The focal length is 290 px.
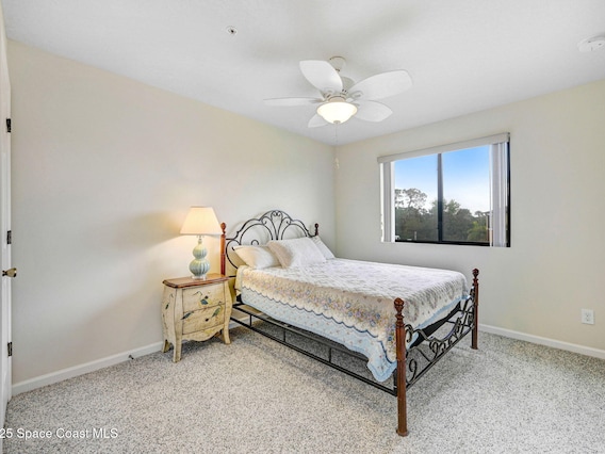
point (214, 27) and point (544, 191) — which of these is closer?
point (214, 27)

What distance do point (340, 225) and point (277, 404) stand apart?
3108 mm

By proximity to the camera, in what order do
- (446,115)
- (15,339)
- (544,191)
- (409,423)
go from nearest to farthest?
(409,423), (15,339), (544,191), (446,115)

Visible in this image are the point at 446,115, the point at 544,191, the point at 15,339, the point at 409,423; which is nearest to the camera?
the point at 409,423

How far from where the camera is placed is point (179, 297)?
264 cm

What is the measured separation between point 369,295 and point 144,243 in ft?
6.97

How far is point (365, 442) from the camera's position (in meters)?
1.63

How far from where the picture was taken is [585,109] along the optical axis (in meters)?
2.57

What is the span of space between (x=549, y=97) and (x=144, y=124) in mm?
3924

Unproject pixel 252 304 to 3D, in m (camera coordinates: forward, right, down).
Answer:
(3.07, -0.51, 0.81)

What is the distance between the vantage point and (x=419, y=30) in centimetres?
193

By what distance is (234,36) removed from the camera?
206cm

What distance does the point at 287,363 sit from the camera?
2574 millimetres

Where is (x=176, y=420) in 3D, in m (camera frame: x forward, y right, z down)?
(1.87, -0.79, 1.22)

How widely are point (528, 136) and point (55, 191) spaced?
4324 mm

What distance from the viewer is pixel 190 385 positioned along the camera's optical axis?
2268mm

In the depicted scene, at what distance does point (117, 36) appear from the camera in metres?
2.12

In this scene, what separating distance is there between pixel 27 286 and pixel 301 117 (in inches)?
118

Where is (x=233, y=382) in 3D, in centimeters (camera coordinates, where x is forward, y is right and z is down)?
(230, -53, 121)

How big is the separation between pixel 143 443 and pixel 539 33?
11.7 ft

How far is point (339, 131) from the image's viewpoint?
13.2 feet
